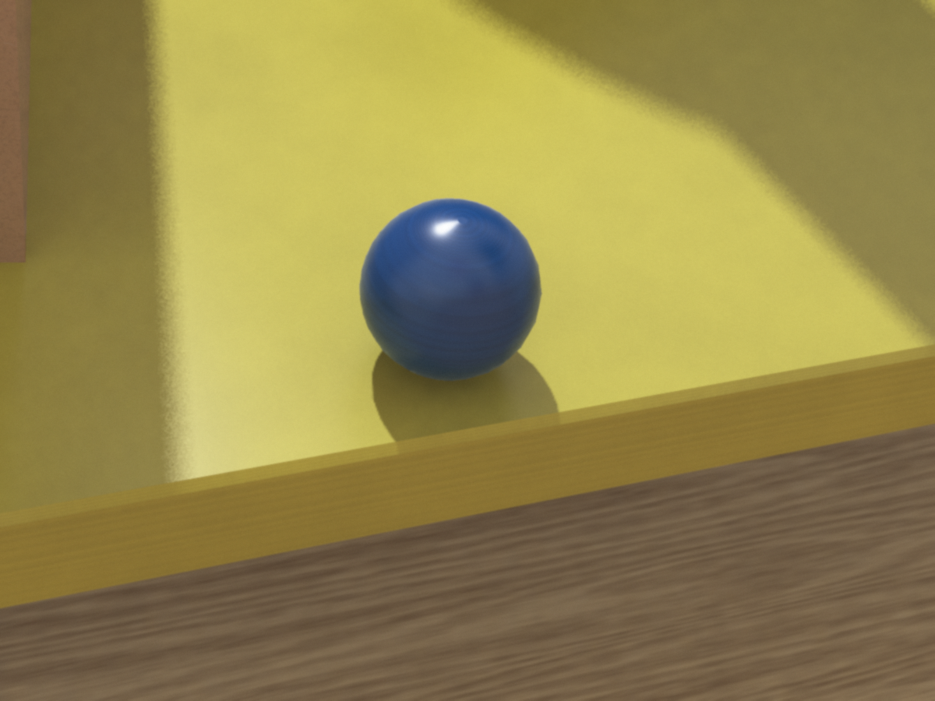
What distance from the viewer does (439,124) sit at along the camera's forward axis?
1.603ft

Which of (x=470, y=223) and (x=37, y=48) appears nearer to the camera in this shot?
(x=470, y=223)

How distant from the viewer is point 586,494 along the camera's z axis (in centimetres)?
166.6

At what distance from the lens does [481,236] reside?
15.69 inches

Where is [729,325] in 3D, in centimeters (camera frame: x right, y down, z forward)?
(6.2, -0.6, 44.8)

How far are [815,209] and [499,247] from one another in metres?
0.119

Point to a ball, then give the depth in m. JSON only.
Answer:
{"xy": [450, 289], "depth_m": 0.394}

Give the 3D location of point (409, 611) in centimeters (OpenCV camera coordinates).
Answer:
(-4.8, 21.3, 154.9)

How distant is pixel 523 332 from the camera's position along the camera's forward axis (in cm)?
40.7

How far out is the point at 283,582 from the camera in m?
1.553

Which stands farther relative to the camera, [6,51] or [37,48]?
[37,48]

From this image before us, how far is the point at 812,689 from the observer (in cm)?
154.7

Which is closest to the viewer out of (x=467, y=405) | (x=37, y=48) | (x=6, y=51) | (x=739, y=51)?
(x=6, y=51)

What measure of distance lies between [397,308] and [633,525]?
4.168ft

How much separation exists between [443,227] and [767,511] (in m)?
1.322

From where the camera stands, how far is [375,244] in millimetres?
408

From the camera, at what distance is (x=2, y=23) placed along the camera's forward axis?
385mm

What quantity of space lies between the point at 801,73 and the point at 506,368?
0.504 ft
